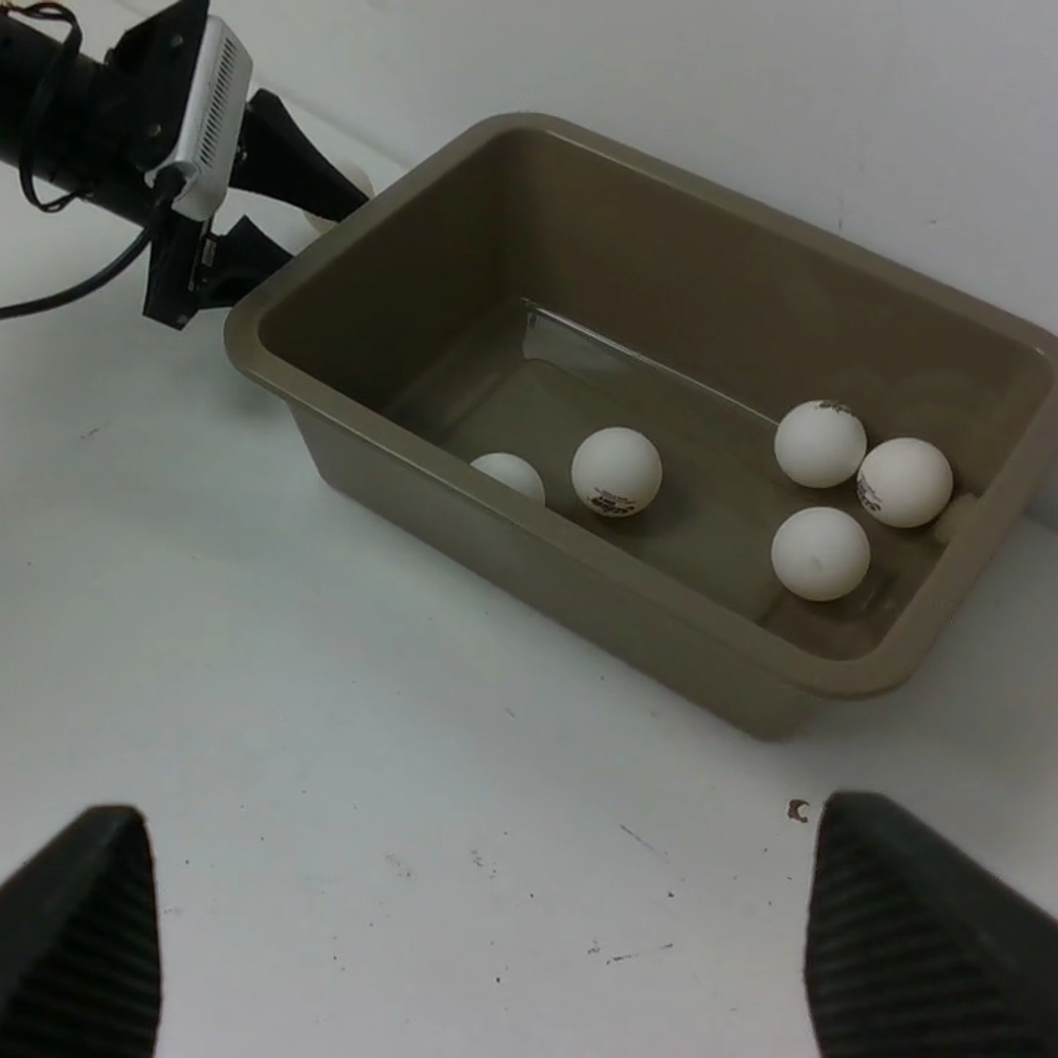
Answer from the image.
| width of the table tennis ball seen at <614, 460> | 4.0 cm |
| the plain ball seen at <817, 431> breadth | 4.0 cm |
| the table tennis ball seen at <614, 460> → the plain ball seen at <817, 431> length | 9.3 cm |
